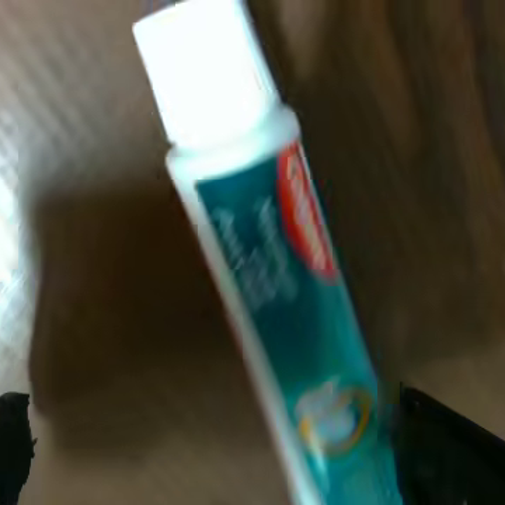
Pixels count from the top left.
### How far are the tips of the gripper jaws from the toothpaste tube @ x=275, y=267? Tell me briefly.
Distance is 41 millimeters.

